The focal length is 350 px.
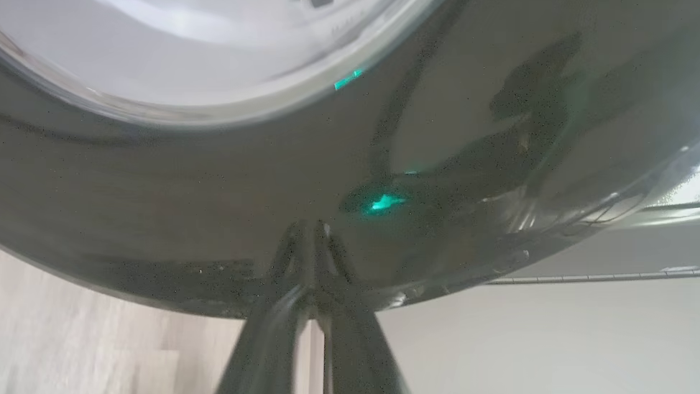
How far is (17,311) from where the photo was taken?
0.454 meters

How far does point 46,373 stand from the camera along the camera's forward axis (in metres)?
0.479

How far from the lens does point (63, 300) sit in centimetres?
52.4

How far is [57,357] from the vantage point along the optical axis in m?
0.502

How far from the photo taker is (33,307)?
1.566 ft

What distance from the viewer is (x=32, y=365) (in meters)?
0.461
